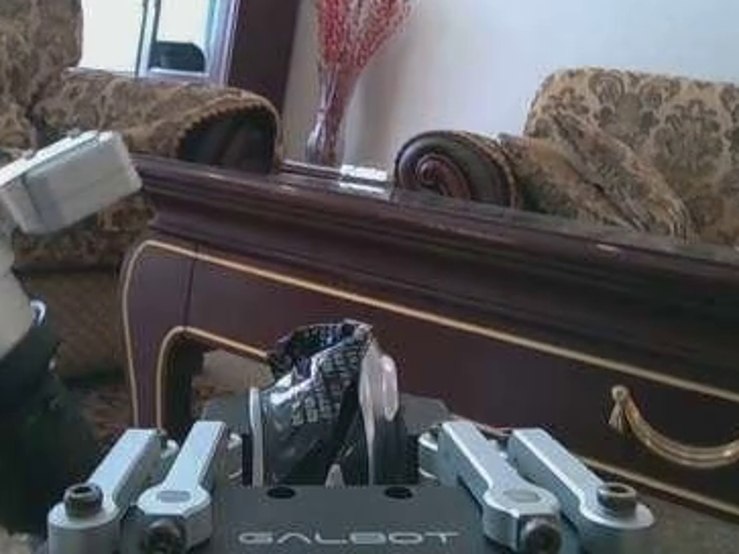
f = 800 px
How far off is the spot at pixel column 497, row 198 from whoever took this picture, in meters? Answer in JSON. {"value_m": 1.94}
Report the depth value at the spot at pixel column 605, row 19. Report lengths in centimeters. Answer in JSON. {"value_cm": 274}
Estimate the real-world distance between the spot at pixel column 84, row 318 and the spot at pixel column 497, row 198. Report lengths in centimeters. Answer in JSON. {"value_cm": 100}
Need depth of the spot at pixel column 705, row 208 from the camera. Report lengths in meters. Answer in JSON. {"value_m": 2.28}
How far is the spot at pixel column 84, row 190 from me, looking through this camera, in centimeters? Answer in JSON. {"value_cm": 29}
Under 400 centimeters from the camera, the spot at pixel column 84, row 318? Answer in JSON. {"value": true}
